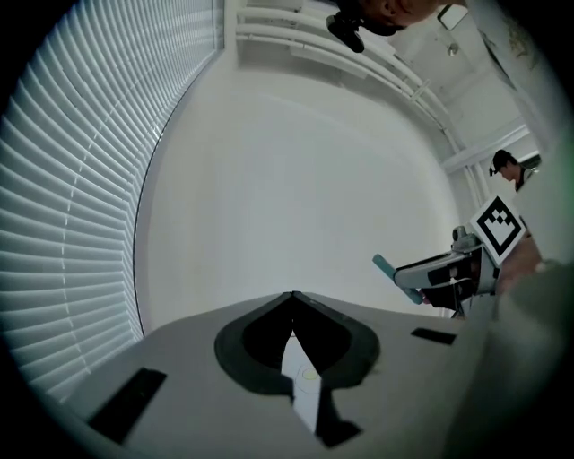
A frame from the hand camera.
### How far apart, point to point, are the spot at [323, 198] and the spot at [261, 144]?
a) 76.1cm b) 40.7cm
b

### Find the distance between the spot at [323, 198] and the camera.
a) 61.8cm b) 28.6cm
a

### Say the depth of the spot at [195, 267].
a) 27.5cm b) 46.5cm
b

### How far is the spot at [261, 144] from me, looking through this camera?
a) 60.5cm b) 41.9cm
a

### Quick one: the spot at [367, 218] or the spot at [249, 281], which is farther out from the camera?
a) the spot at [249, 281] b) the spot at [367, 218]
b

